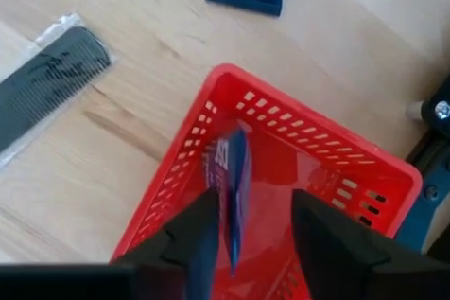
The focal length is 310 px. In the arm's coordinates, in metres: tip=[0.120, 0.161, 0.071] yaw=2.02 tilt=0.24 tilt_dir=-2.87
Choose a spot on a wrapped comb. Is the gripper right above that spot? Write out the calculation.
Wrapped comb: pixel (18, 94)
Where the gripper would land: (239, 162)
Offset right in the image: about -0.134 m
Offset up in the image: about 0.042 m
Image right, in the arm's axes = (cos(yaw), sin(yaw)) = (cos(2.02), sin(2.02)) = (-0.434, 0.901)
Image up, in the arm's axes = (-sin(yaw), cos(yaw)) = (-0.901, -0.434)
Move = offset right * image right + offset up * image up = -0.134 * (-0.434, 0.901) + 0.042 * (-0.901, -0.434) = (0.020, -0.139) m
Goal = tip + move = (0.120, 0.161) + (0.020, -0.139) = (0.140, 0.022) m
Length of the move = sqrt(0.020^2 + (-0.139)^2) = 0.140 m
Lined up (within 0.02 m)? 0.140 >= 0.02, so no
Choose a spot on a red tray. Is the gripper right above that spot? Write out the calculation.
Red tray: pixel (325, 136)
Where the gripper would land: (239, 162)
Offset right in the image: about 0.038 m
Offset up in the image: about 0.021 m
Image right, in the arm's axes = (cos(yaw), sin(yaw)) = (cos(2.02), sin(2.02)) = (-0.434, 0.901)
Image up, in the arm's axes = (-sin(yaw), cos(yaw)) = (-0.901, -0.434)
Move = offset right * image right + offset up * image up = 0.038 * (-0.434, 0.901) + 0.021 * (-0.901, -0.434) = (-0.035, 0.025) m
Goal = tip + move = (0.120, 0.161) + (-0.035, 0.025) = (0.085, 0.186) m
Length of the move = sqrt((-0.035)^2 + 0.025^2) = 0.043 m
Lined up (within 0.02 m)? 0.043 >= 0.02, so no
